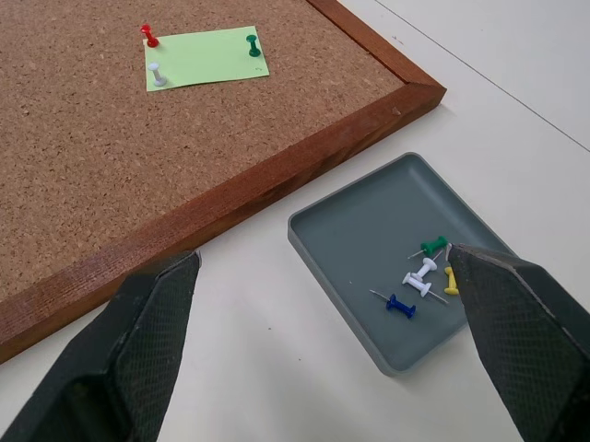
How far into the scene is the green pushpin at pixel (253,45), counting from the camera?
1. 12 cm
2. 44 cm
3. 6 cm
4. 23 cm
4
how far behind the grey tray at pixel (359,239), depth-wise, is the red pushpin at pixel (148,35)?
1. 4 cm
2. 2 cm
1
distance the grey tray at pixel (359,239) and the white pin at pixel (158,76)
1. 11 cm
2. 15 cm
2
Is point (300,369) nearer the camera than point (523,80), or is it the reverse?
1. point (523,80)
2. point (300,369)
2
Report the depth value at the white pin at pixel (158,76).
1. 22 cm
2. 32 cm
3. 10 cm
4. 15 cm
1
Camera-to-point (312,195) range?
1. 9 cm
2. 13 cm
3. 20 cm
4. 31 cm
3
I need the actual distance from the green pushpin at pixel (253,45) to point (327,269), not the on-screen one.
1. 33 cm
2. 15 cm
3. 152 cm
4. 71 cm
2
